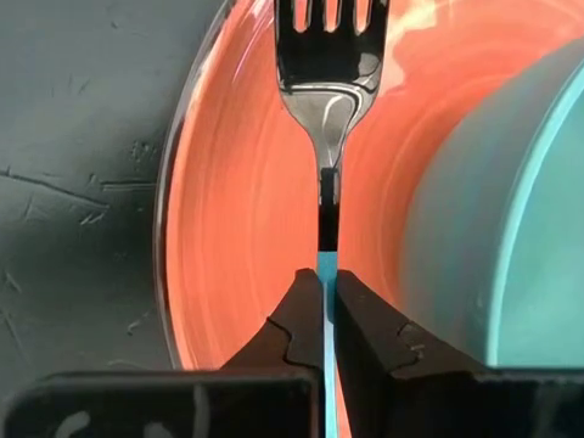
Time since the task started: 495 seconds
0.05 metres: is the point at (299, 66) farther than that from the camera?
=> Yes.
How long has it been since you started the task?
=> 495 seconds
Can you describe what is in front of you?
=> There is an orange plate on a dark, scratched surface, with a fork lying over it. A light blue-green cup or bowl sits on the right side of the plate. Dark gripper fingers come in from the bottom of the view, around the fork's handle.
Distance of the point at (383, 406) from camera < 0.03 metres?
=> No.
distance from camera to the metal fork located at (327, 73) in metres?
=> 0.087
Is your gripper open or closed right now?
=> Closed, or very nearly so.
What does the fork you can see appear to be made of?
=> The fork seems to be made of shiny metal.
